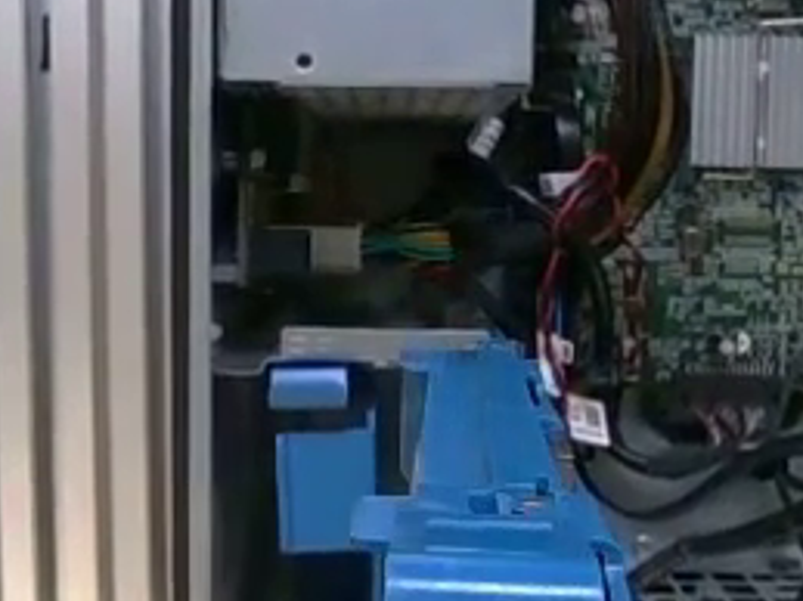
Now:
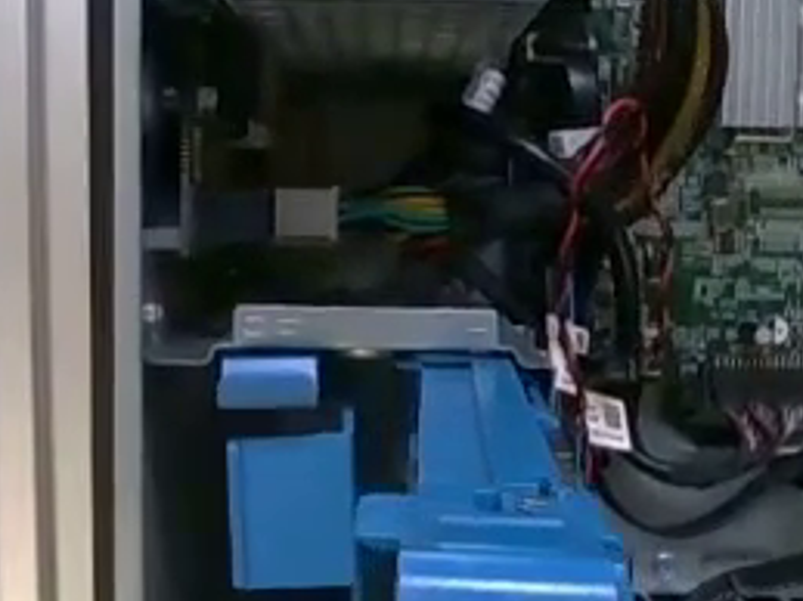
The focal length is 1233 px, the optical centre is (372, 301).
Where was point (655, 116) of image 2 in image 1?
[626, 165]
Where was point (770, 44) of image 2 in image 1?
[732, 96]
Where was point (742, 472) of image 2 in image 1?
[709, 465]
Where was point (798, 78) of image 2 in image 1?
[756, 125]
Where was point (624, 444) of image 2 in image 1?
[604, 440]
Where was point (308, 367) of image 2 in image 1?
[339, 376]
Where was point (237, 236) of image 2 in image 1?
[279, 267]
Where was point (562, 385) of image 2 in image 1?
[549, 390]
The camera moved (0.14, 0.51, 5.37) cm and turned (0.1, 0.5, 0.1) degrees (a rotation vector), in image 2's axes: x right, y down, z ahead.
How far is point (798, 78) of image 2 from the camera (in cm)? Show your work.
In image 1: (756, 125)
Lens distortion: small
Corrected for the turn = (756, 125) rotated by (-0.1, -0.5, -0.1) degrees = (744, 127)
Disparity in x = 744 − 798 = -54 px
Pixels from centre = 744 − 372 = 372 px
Depth = (focal length × move right − pixels from centre × move ahead) / disparity = (1233 × 0.14 − 372 × 5.37) / (-54) = (172.62 − 1997.64) / (-54) = -1825.02 / (-54) = 33.8 cm
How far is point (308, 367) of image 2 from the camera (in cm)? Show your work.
In image 1: (339, 376)
Lens distortion: small
Corrected for the turn = (339, 376) rotated by (-0.1, -0.5, -0.1) degrees = (328, 378)
Disparity in x = 328 − 308 = 20 px
Pixels from centre = 328 − 372 = -44 px
Depth = (focal length × move right − pixels from centre × move ahead) / disparity = (1233 × 0.14 − (-44) × 5.37) / 20 = (172.62 − (-236.28)) / 20 = 408.9 / 20 = 20.4 cm
